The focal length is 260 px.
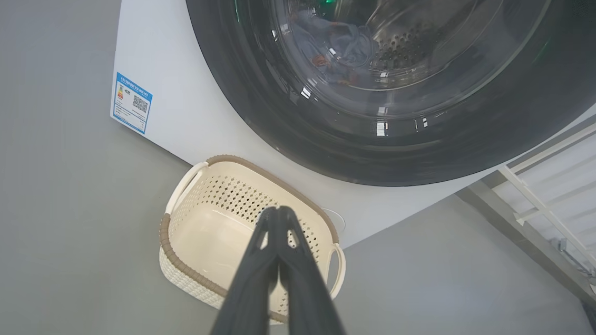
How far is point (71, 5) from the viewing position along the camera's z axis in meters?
0.583

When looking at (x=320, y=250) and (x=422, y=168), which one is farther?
(x=320, y=250)

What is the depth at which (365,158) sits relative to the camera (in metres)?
0.367

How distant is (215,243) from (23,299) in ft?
0.887

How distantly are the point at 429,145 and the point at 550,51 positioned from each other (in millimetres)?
147

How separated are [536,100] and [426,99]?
10.9cm

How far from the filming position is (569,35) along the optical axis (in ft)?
0.803

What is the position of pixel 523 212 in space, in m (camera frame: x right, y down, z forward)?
(1.128, 0.226, 1.313)

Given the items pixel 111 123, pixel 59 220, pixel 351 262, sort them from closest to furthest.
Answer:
1. pixel 59 220
2. pixel 111 123
3. pixel 351 262

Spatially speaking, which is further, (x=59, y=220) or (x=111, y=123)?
(x=111, y=123)

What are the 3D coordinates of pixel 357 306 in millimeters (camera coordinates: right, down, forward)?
(131, 307, 570)

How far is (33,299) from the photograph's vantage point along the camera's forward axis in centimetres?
29.2

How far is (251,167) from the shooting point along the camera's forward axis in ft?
1.506

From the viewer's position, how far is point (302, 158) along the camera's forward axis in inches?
15.33

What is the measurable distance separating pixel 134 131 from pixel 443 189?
1.886ft

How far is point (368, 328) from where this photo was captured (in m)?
0.554

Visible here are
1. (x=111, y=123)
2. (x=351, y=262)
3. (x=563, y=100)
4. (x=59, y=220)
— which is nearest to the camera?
(x=563, y=100)

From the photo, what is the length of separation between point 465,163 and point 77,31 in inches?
32.14

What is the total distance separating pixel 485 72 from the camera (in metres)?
0.300

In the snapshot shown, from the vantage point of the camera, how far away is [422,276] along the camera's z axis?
0.771 meters

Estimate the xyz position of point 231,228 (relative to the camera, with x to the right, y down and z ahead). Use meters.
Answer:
(-0.136, 0.126, 0.523)

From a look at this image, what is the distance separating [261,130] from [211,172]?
128mm

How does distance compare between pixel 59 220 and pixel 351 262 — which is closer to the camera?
pixel 59 220
